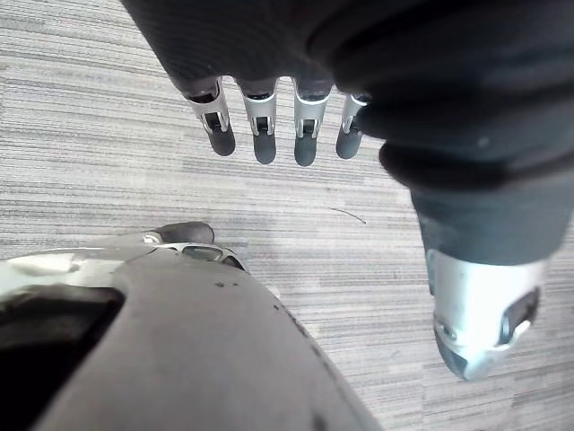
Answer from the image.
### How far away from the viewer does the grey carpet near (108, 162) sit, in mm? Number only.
512

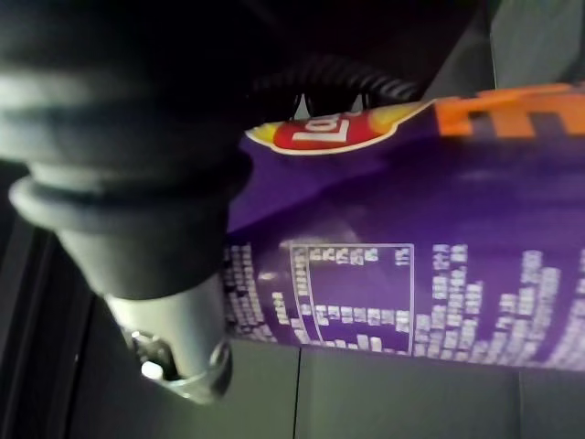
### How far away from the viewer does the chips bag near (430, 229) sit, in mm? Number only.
66

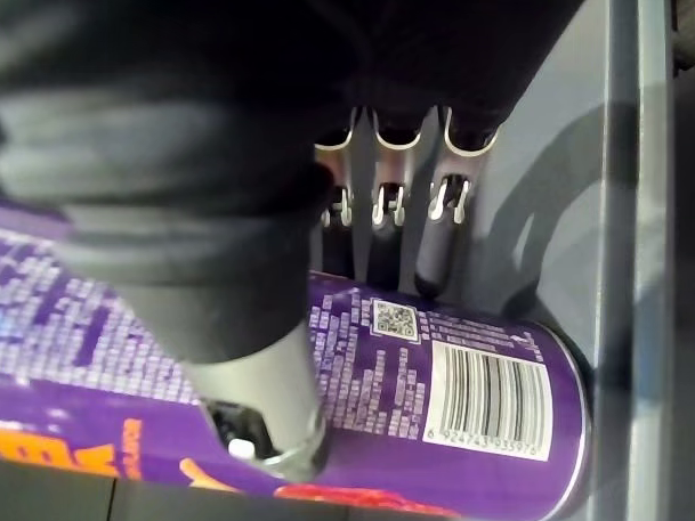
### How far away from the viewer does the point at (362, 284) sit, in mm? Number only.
119

